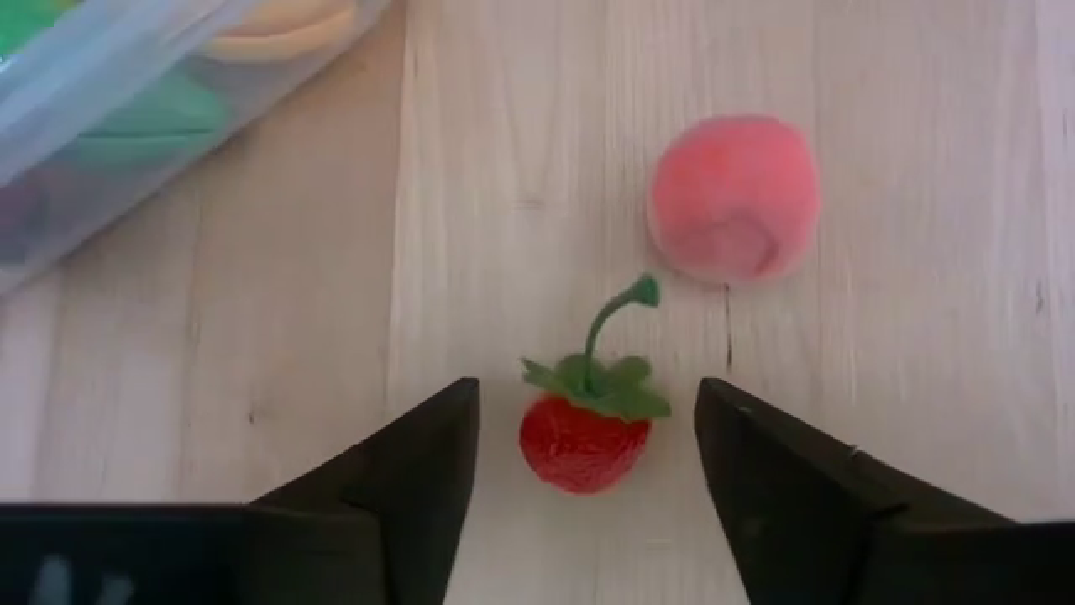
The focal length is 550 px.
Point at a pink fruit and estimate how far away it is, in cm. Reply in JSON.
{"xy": [733, 200], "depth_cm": 9.4}
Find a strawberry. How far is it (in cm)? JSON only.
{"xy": [583, 431], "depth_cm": 9.9}
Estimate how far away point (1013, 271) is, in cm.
11.2
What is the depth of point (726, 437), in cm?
9.1
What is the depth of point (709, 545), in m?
0.111
